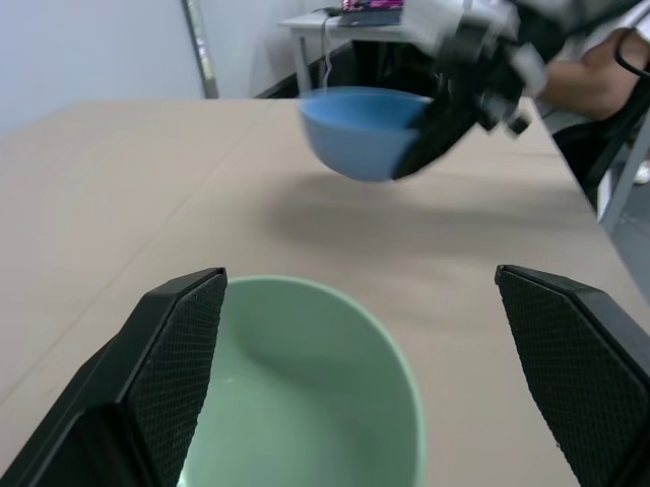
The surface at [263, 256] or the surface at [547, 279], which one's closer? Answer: The surface at [547, 279].
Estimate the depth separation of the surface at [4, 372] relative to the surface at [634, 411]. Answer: 20.7 cm.
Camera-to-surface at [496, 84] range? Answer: 24.8 cm.
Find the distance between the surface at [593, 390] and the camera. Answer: 6.6 cm.
